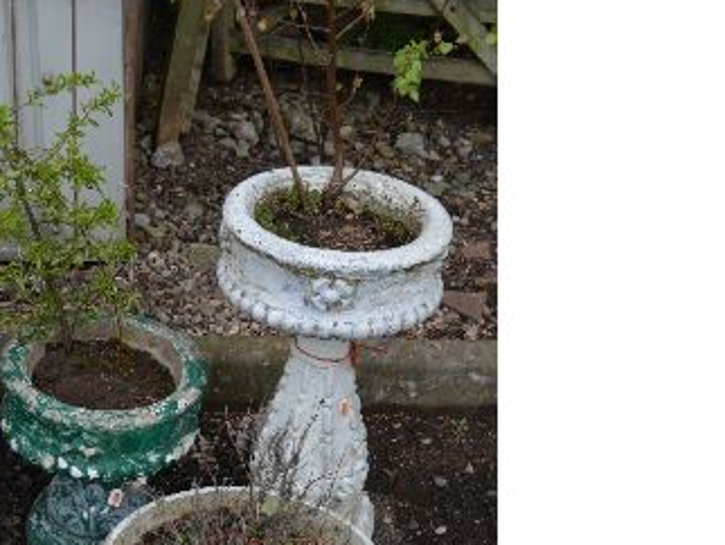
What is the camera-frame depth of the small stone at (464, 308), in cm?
401.2
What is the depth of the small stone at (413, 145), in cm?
466.0
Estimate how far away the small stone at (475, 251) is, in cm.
426.6
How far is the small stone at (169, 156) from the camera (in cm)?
443.0
